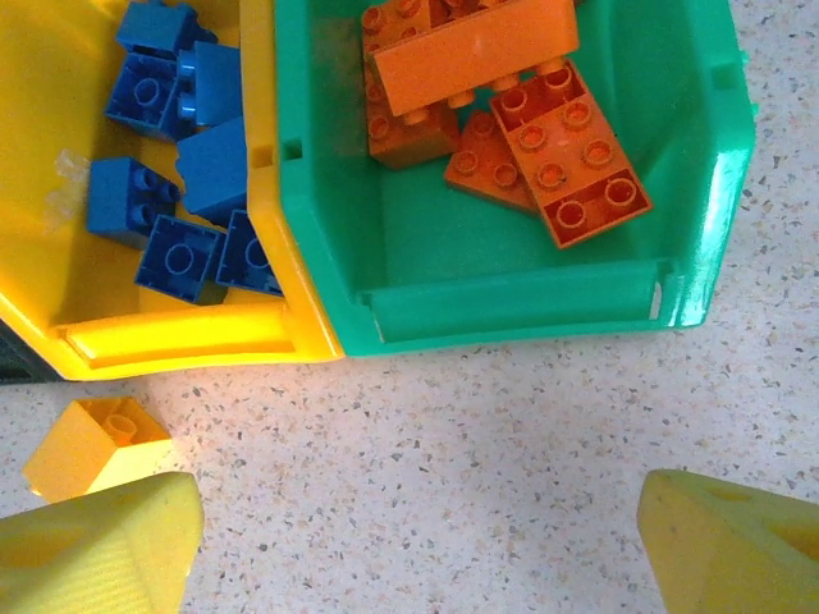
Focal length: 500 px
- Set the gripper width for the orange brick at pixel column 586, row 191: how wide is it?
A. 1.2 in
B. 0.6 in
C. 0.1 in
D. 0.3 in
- A
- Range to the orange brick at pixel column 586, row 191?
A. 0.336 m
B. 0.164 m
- B
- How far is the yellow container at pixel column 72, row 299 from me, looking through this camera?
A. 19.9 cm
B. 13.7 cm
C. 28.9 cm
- A
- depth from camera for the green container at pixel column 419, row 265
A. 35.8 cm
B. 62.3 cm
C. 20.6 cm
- C
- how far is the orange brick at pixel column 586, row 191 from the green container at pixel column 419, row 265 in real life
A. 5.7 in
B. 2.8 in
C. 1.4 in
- B
